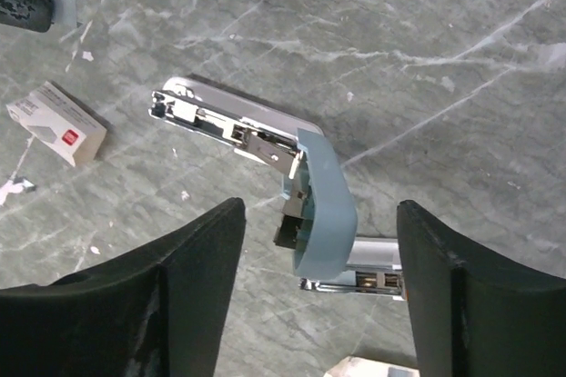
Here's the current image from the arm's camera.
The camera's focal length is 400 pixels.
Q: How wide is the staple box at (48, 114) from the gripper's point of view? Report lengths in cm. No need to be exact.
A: 3 centimeters
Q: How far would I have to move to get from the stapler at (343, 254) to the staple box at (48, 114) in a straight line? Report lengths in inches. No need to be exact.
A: 9 inches
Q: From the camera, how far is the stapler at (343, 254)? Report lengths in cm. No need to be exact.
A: 13 centimeters
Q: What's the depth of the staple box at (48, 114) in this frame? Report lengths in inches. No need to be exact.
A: 10 inches
